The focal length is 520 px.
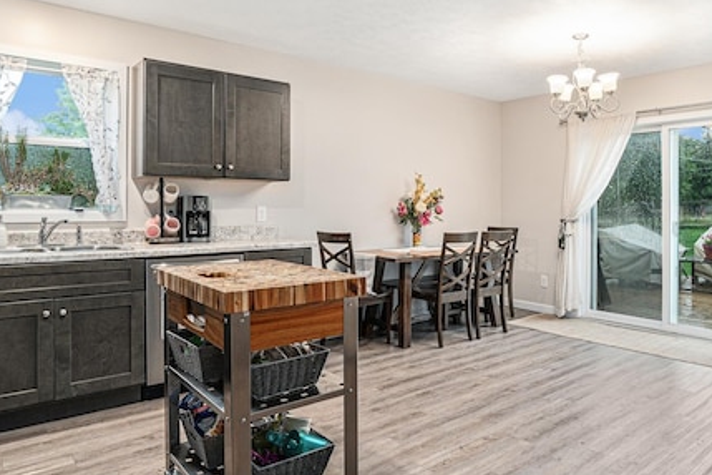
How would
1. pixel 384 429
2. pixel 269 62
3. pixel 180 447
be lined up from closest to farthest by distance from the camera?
pixel 180 447
pixel 384 429
pixel 269 62

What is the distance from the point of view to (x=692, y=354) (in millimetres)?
4125

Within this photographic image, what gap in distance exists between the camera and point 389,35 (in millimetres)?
3980

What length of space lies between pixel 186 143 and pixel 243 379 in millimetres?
2525

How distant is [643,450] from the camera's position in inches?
99.9

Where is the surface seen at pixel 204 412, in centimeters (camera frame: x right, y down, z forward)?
(-59, 69, 217)

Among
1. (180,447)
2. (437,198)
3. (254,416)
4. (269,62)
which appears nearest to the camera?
(254,416)

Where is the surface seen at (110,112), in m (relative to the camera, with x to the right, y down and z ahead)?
(-1.72, -0.89, 3.81)

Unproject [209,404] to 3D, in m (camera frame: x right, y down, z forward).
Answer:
(-0.50, 0.57, 1.89)

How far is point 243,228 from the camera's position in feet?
14.5

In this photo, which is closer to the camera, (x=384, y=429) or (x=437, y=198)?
(x=384, y=429)

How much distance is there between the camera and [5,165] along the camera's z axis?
351 centimetres

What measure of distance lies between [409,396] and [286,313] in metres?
1.81

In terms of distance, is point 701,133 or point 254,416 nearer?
point 254,416

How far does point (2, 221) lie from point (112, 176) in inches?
26.9

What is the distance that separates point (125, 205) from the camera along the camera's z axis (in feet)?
12.7

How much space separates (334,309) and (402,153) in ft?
12.3

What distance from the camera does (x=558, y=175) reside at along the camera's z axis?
18.7 ft

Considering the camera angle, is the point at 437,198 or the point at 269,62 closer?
the point at 269,62

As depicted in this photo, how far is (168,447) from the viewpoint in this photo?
2.36 meters

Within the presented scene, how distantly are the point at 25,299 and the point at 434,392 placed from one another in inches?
95.0

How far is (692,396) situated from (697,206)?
2.19m

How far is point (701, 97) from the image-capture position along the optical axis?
176 inches
